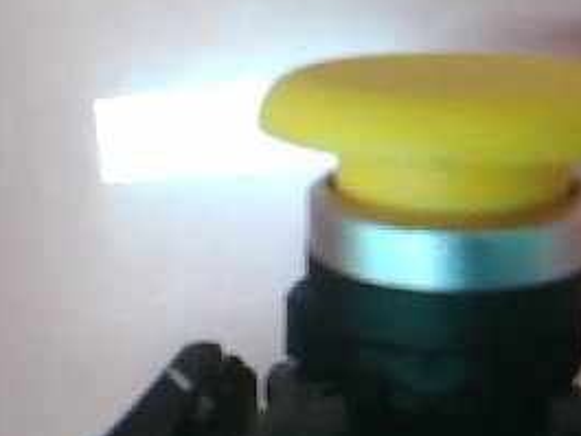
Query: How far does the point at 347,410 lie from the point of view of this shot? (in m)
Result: roughly 0.11 metres
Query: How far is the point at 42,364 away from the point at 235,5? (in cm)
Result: roughly 7 centimetres
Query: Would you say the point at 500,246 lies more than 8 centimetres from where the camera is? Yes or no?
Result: yes
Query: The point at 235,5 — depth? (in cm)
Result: roughly 19 centimetres
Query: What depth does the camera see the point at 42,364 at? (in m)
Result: roughly 0.20 metres
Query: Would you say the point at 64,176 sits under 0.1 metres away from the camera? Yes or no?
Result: no
